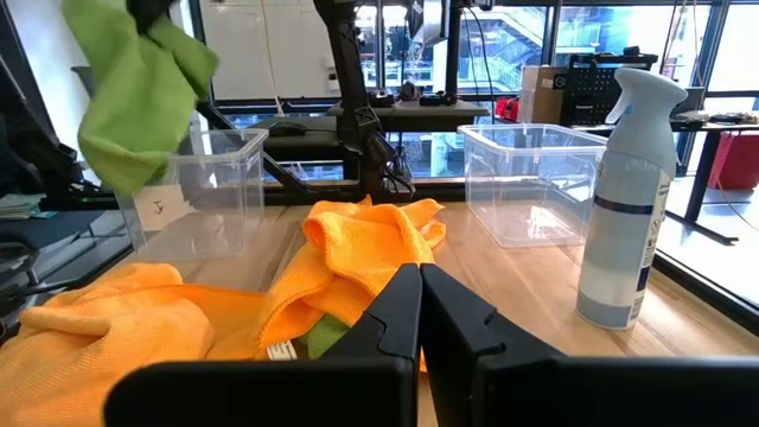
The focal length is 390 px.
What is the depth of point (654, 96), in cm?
31.4
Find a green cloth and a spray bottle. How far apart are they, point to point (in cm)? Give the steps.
Green cloth: at (327, 331), depth ≈ 32.1 cm
Spray bottle: at (636, 171), depth ≈ 33.0 cm
Gap in the image plane ≈ 29.7 cm
Depth gap = 33.0 − 32.1 = 0.9 cm
Distance = √(gap in the image plane² + depth gap²) = √(29.7² + 0.9²) = 29.7 cm
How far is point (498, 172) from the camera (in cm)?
52.7
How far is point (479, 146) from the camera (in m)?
0.601
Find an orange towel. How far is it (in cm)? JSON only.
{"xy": [138, 320], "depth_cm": 29.7}
